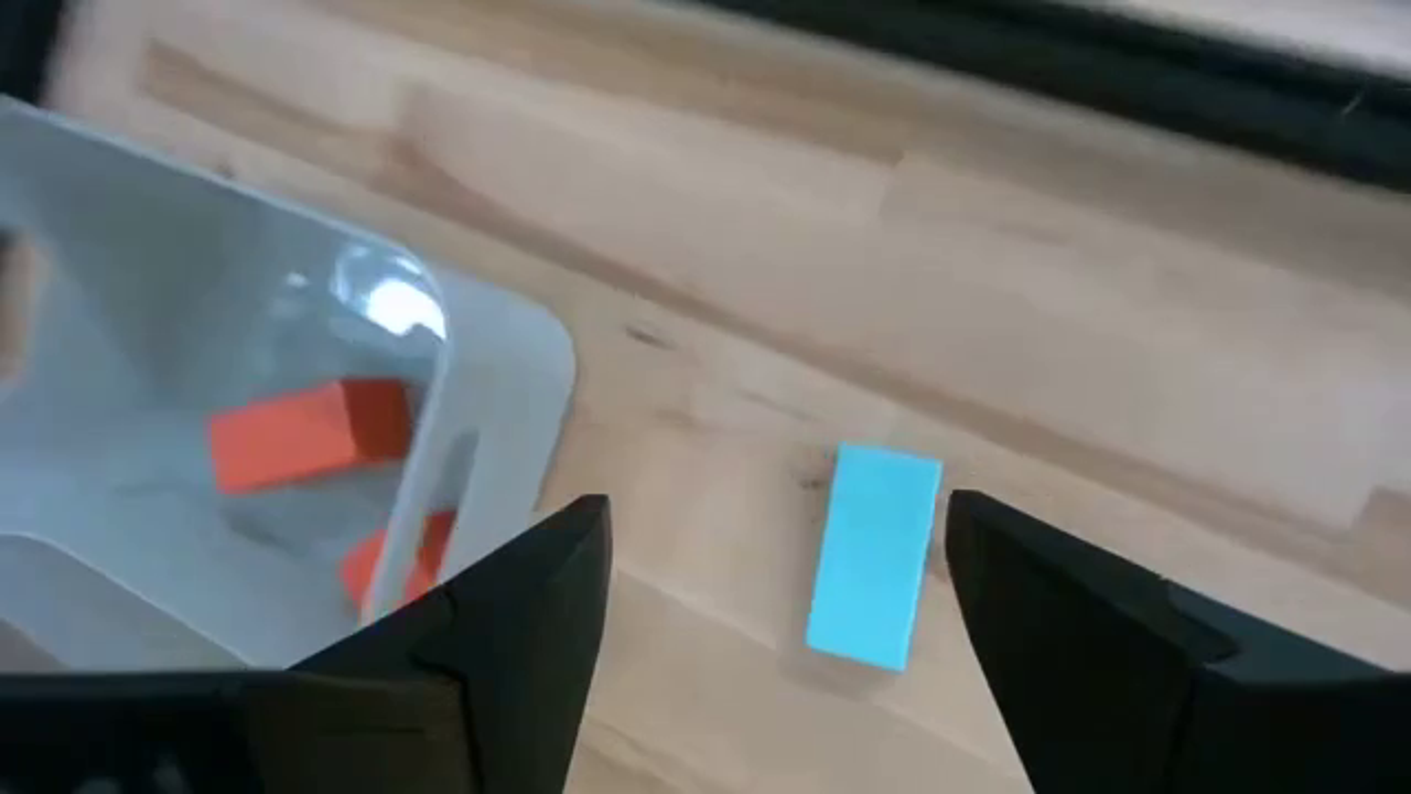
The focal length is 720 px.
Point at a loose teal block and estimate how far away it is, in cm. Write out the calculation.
Position in the image: (876, 554)
Edge pixels: (856, 659), (890, 450)
Apparent size = √((890 − 856)² + (659 − 450)²) = 212 px
Real size ≈ 6.1 cm
Distance from the camera = focal length × real size / apparent size = 720 × 6.1 / 212 = 20.7 cm
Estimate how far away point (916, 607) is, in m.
0.216
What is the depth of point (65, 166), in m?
0.239
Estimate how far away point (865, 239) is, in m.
0.221
